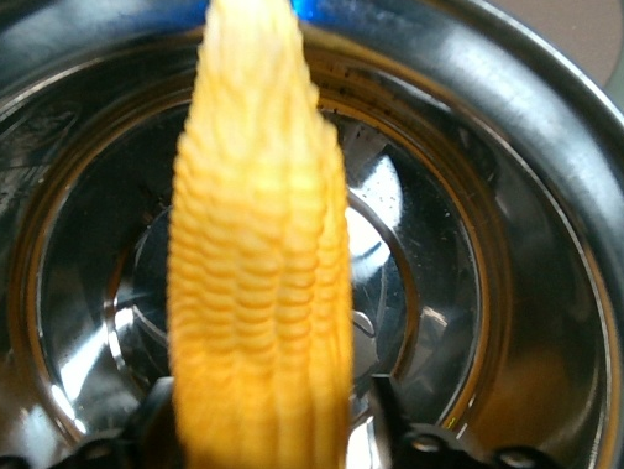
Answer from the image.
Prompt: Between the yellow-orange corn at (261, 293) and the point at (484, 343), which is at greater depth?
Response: The point at (484, 343).

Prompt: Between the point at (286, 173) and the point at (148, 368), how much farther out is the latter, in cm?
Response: ~10.7 centimetres.

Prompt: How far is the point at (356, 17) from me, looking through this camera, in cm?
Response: ~10.7 centimetres.

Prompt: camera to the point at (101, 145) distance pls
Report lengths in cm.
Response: ~16.9 centimetres.

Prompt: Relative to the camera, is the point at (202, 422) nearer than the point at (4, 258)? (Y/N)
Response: Y.

